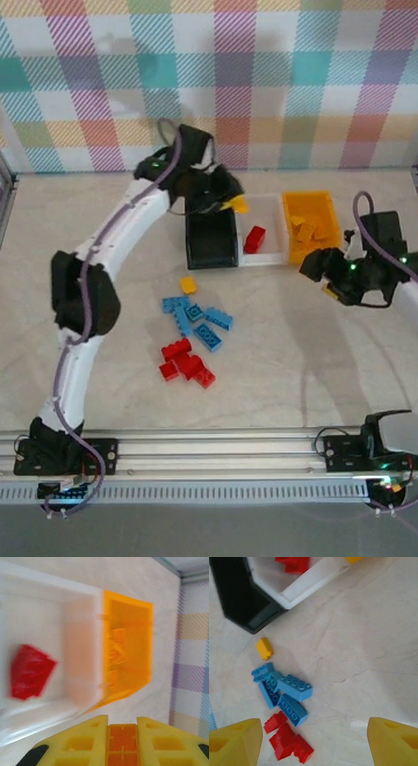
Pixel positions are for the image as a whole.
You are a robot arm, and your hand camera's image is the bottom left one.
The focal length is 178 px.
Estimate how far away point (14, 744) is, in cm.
23.3
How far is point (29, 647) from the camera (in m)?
0.21
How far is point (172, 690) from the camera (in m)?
0.66
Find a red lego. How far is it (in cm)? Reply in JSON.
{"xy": [29, 671], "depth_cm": 19.6}
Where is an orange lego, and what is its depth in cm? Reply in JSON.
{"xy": [122, 752], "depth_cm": 7.1}
